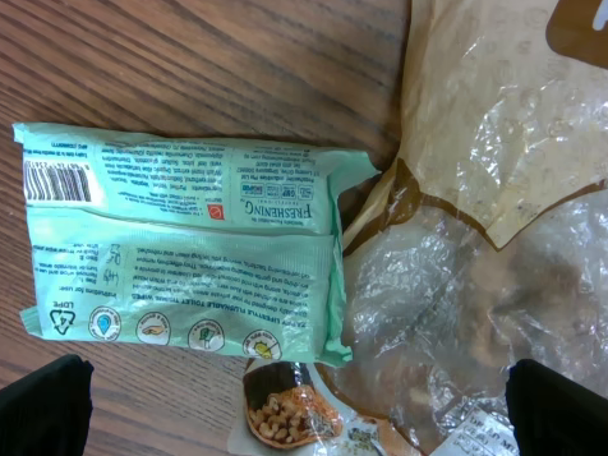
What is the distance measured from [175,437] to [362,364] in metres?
0.104

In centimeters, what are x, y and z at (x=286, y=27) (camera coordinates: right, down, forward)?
(-0.6, -6.7, 13.7)

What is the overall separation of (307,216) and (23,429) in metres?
0.080

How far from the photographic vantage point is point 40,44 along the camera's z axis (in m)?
0.146

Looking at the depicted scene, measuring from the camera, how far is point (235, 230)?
12.9 centimetres

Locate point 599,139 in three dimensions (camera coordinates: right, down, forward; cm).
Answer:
(7.3, -2.2, 10.0)

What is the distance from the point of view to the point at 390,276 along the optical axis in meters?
0.129

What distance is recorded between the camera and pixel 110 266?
140mm

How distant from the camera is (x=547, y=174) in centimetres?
10.5

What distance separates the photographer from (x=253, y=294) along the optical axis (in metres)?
0.132

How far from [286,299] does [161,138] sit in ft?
0.219

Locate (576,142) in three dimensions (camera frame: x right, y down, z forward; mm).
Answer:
(68, -21, 101)

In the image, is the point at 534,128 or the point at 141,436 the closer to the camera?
the point at 534,128

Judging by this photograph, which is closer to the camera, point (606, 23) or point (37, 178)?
point (606, 23)

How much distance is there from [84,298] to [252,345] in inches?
2.40

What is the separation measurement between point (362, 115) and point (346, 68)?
1.6cm

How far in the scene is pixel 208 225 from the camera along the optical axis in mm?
131

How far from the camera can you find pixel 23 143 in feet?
0.456

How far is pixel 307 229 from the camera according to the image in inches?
4.84

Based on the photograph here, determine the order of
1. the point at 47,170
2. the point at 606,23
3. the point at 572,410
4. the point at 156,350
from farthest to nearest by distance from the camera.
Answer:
1. the point at 156,350
2. the point at 47,170
3. the point at 606,23
4. the point at 572,410

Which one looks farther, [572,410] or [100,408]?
[100,408]

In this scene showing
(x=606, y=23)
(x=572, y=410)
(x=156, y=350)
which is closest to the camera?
(x=572, y=410)

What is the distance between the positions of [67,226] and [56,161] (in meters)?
0.022
